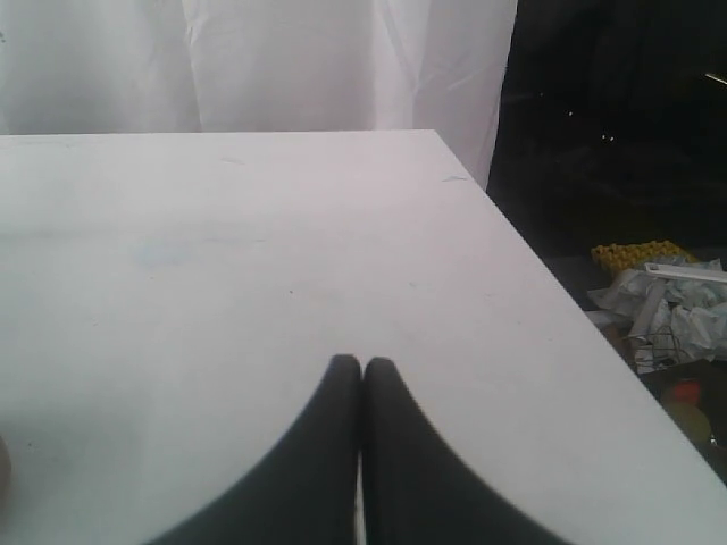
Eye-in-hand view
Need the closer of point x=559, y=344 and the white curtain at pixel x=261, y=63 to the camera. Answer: Between point x=559, y=344 and the white curtain at pixel x=261, y=63, the one closer to the camera is point x=559, y=344.
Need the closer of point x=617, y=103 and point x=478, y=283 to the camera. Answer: Between point x=617, y=103 and point x=478, y=283, the one closer to the camera is point x=478, y=283.
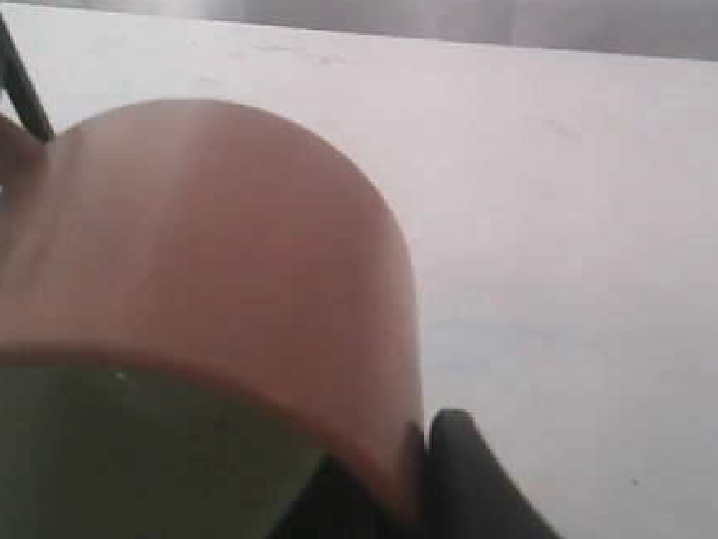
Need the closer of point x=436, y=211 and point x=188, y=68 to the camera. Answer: Between point x=436, y=211 and point x=188, y=68, the one closer to the camera is point x=436, y=211.
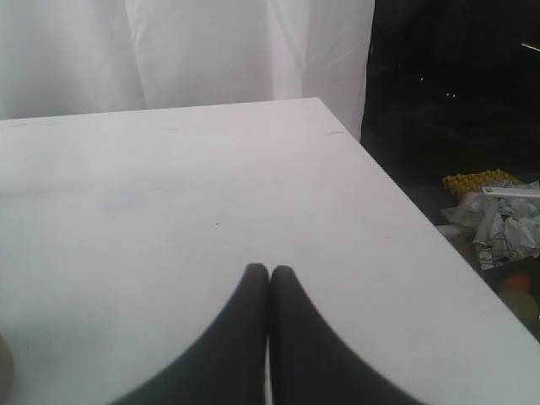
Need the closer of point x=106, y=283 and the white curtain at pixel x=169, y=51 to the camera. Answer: Between point x=106, y=283 and the white curtain at pixel x=169, y=51, the one closer to the camera is point x=106, y=283.
